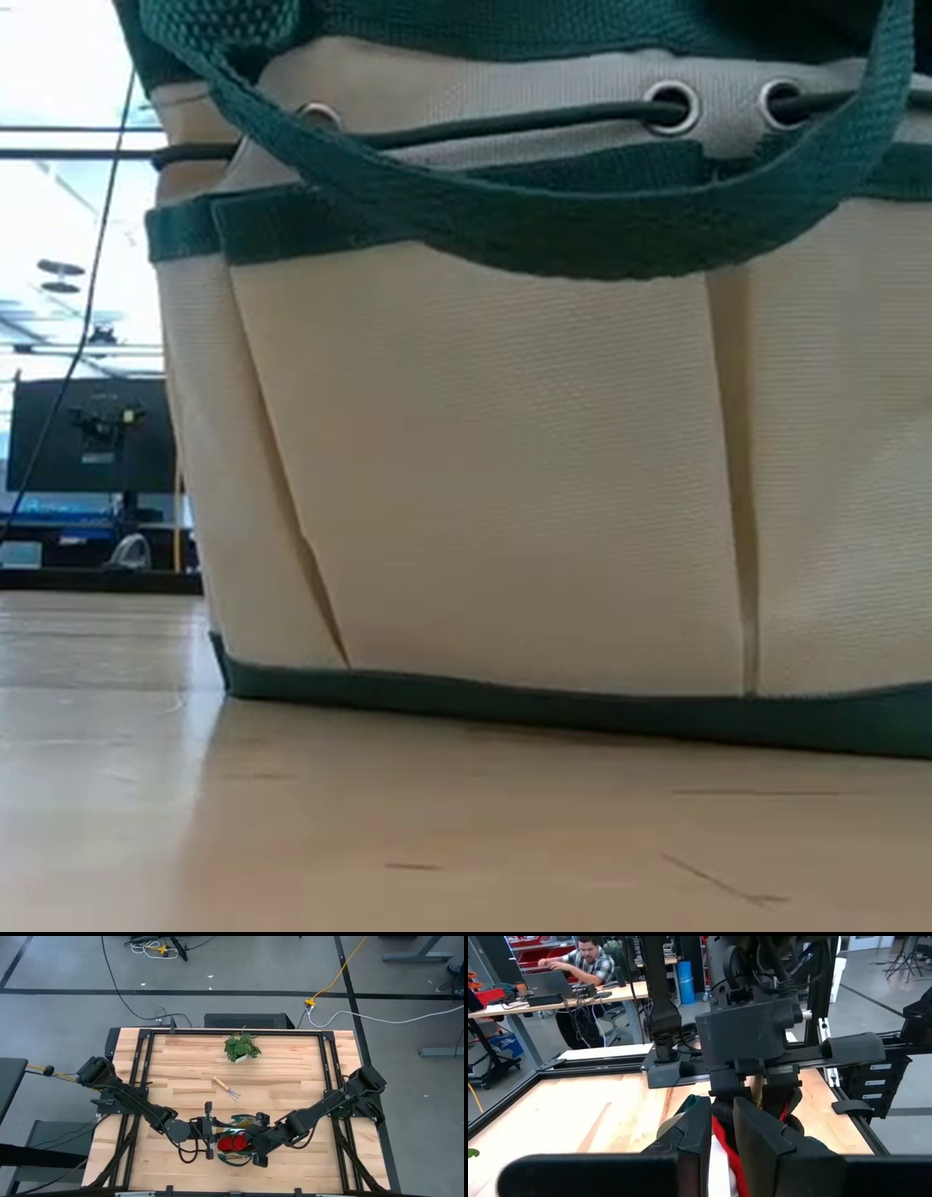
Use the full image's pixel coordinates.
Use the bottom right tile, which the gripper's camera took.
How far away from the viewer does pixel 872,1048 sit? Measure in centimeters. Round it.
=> About 16 cm.
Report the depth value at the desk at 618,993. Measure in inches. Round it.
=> I'd say 78 in.
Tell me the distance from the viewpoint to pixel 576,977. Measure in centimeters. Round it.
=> 205 cm or so.
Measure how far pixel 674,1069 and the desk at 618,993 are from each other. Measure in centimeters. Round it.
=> About 200 cm apart.
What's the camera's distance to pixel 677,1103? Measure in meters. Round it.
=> Roughly 0.49 m from the viewpoint.
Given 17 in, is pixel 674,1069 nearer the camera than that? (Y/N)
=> Y.
